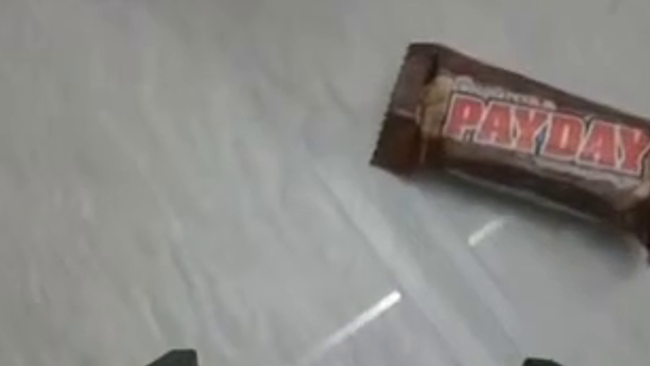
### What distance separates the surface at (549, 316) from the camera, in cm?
19.7

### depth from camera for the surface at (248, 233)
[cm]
20.8

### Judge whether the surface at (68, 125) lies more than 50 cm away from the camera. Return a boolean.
false

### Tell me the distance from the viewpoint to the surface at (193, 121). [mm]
223

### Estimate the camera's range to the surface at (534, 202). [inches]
8.0

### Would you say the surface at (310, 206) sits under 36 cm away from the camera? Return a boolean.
true

